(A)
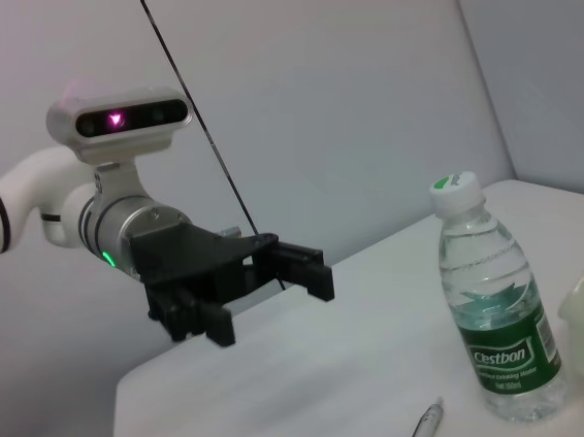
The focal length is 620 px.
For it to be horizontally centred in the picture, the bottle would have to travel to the left.
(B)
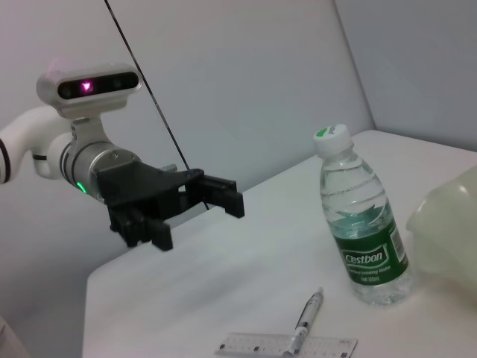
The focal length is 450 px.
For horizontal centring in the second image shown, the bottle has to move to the left.
